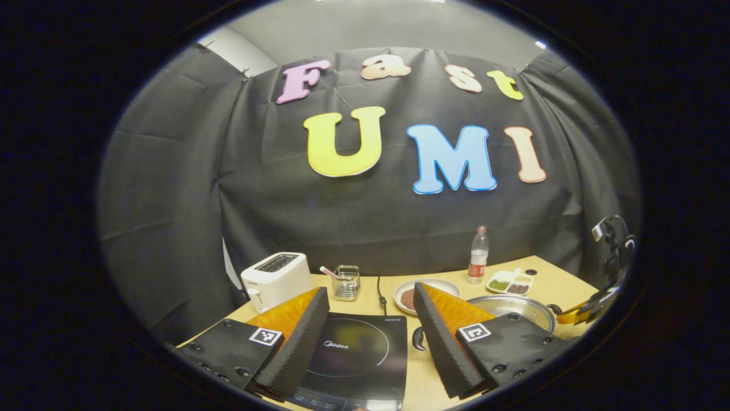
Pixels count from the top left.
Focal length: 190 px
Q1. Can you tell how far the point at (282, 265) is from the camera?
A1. It's about 48 centimetres away.

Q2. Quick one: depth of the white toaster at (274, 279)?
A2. Its depth is about 40 centimetres.

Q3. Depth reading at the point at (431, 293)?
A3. I'd say 12 centimetres.

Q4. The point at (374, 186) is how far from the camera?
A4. About 68 centimetres.

